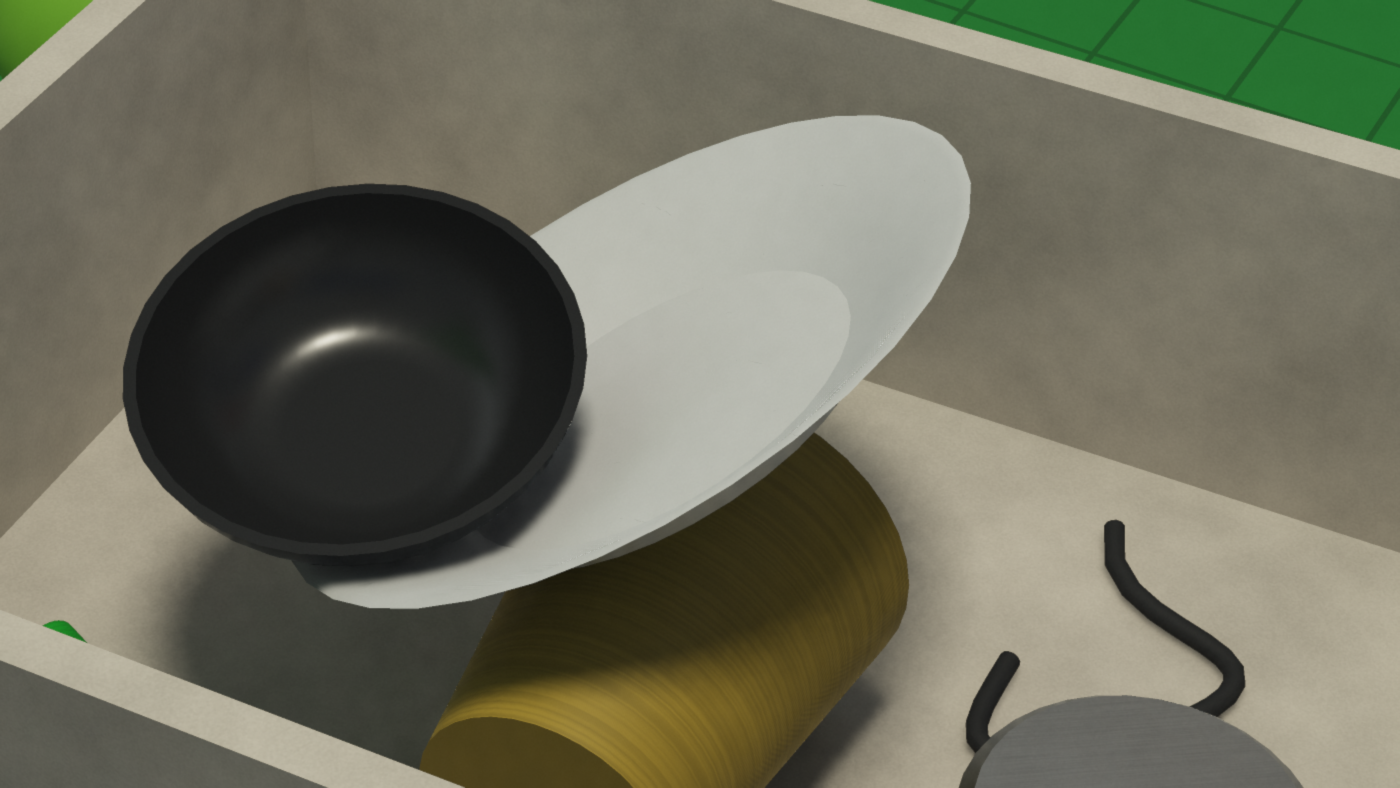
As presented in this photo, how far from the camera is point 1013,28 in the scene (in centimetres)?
99.3

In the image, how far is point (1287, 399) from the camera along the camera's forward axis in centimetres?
79.0

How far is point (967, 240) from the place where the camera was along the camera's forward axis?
2.638 ft

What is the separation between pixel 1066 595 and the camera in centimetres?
78.7

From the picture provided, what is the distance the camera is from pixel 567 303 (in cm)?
69.6

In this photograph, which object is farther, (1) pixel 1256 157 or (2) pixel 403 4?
(2) pixel 403 4

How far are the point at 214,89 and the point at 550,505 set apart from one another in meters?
0.201

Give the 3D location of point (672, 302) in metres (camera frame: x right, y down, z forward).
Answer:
(-0.007, -0.023, 0.741)

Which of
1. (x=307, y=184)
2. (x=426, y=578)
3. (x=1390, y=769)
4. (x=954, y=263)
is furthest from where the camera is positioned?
(x=307, y=184)

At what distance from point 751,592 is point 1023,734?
0.078m

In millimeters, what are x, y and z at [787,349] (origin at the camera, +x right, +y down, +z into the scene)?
(20, -10, 689)

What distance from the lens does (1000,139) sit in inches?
30.68

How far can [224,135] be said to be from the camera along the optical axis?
2.743 ft

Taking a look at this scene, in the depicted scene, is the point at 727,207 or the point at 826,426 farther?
the point at 826,426

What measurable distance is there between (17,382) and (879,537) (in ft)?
0.760

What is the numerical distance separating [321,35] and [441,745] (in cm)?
27.4

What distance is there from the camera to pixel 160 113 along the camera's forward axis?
2.622 feet
